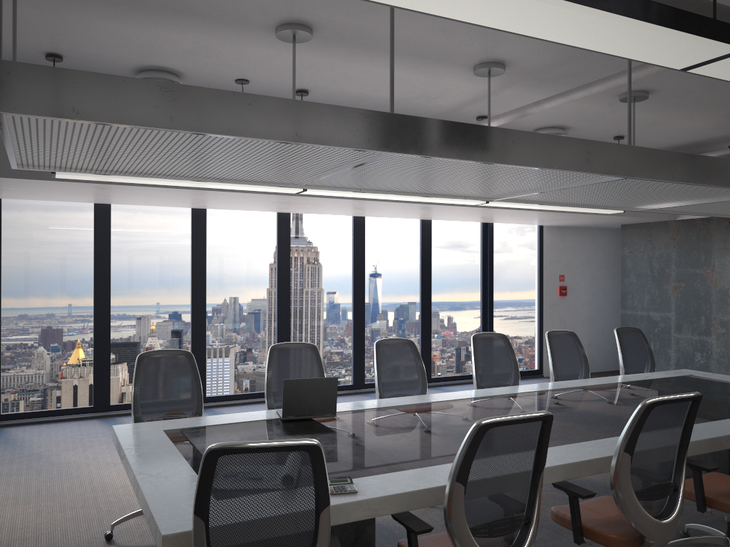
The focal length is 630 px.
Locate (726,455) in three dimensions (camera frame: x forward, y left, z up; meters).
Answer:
(4.84, -2.77, -1.39)

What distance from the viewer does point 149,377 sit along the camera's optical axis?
14.5ft

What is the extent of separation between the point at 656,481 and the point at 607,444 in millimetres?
470

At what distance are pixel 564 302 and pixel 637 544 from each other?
8.11 metres

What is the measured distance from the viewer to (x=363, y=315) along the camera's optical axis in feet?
30.2

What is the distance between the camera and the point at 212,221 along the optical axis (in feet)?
26.9

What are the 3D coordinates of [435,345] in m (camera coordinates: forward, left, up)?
(9.77, -1.10, -1.11)

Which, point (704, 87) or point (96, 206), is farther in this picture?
point (96, 206)

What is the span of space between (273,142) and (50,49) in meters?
2.75

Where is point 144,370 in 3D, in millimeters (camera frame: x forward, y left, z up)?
(4427, 1545, -681)

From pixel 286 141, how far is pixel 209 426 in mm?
2080

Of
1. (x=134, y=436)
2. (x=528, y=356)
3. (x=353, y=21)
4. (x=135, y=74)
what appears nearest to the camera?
(x=134, y=436)

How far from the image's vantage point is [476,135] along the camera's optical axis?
3249 mm

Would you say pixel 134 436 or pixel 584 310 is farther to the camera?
pixel 584 310

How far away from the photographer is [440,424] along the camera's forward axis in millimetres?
4084

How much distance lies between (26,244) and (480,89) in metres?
5.34

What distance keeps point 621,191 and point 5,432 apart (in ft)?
21.6

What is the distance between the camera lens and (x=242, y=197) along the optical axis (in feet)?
22.3

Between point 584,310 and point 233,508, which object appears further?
point 584,310

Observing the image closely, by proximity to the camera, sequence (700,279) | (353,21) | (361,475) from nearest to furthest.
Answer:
1. (361,475)
2. (353,21)
3. (700,279)

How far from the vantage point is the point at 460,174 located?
3800 millimetres

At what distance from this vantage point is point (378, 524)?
4330 mm

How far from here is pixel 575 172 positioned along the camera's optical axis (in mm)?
3563
